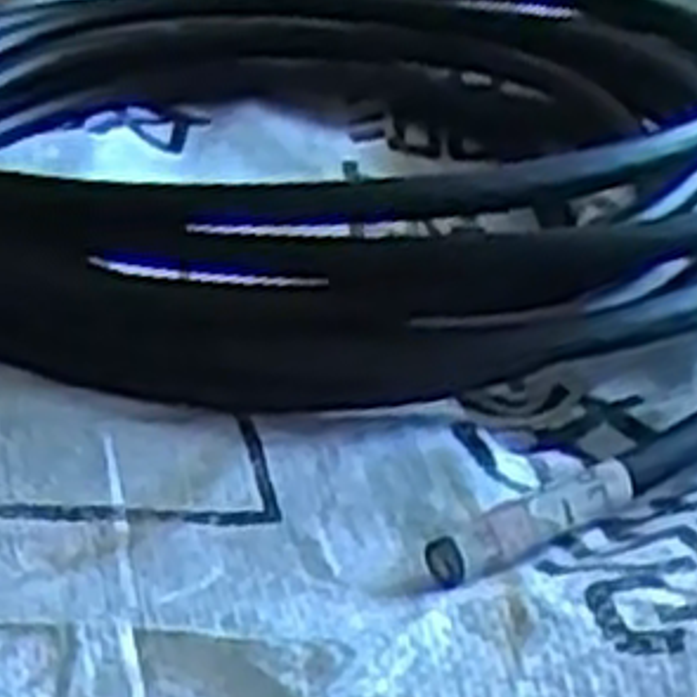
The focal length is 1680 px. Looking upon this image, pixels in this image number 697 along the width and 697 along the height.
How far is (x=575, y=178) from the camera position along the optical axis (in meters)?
0.417

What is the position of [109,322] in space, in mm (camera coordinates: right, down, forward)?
(-59, -6, 412)

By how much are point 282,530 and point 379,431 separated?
38mm

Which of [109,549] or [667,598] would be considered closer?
[667,598]

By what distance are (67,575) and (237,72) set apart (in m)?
0.268

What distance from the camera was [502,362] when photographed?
418mm

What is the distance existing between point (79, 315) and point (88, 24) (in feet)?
0.642

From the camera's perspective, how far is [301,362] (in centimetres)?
39.7

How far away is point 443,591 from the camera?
1.172 ft

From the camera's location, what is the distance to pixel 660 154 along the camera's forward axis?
0.428m

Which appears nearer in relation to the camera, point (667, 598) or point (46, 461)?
point (667, 598)

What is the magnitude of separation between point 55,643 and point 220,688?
0.041 meters

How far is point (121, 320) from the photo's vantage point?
0.412 m

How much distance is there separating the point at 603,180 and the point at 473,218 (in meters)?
0.036

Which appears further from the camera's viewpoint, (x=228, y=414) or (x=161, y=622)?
(x=228, y=414)

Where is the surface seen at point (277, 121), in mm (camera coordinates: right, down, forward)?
(-24, -77, 575)

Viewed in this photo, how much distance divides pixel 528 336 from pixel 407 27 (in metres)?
0.212

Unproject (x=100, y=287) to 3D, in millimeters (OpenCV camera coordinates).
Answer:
(-61, -15, 413)

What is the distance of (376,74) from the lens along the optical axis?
591mm

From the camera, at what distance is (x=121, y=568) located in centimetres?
37.8

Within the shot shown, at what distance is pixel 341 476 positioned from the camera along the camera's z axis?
39.6 centimetres
